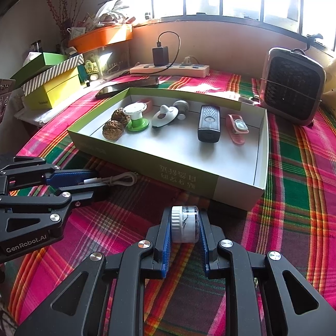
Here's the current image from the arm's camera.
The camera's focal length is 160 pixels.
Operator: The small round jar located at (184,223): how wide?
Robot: About 1.9 centimeters across.
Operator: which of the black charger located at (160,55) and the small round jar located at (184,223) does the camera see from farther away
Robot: The black charger is more distant.
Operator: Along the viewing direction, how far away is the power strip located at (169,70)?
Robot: Close to 39.6 centimeters.
